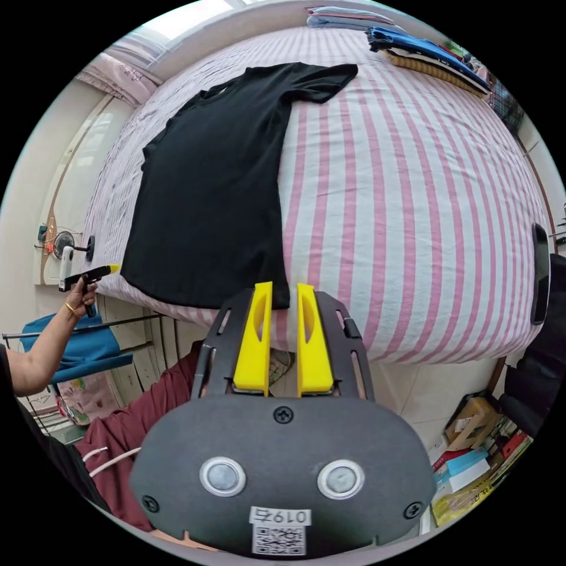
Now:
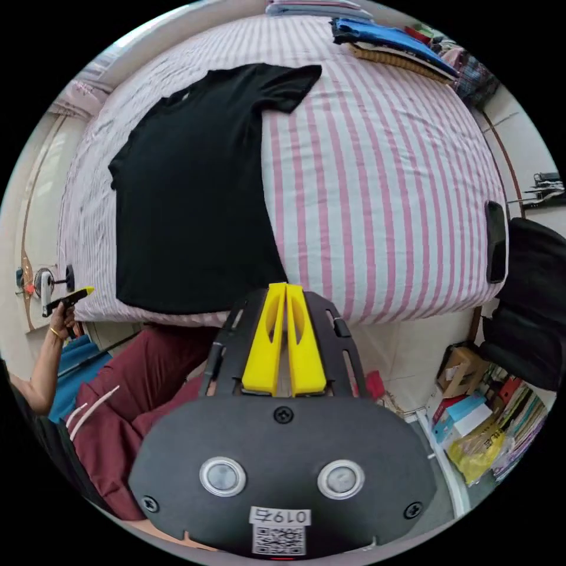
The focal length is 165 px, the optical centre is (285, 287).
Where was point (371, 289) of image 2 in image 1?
[405, 314]
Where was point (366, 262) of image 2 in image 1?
[402, 274]
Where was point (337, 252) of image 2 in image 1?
[363, 255]
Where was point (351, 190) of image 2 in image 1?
[387, 180]
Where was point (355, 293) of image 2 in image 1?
[381, 317]
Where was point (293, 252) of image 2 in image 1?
[305, 248]
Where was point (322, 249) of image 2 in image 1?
[343, 248]
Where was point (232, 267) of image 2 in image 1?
[228, 258]
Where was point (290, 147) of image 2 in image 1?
[319, 133]
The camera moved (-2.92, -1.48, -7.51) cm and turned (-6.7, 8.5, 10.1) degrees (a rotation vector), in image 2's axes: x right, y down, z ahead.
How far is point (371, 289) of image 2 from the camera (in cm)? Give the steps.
Same point in image 1: (405, 314)
Lens distortion: too large to triangulate
Estimated depth ≈ 26.0 cm
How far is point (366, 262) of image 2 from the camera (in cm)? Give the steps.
Same point in image 1: (402, 274)
Lens distortion: too large to triangulate
Estimated depth ≈ 25.2 cm
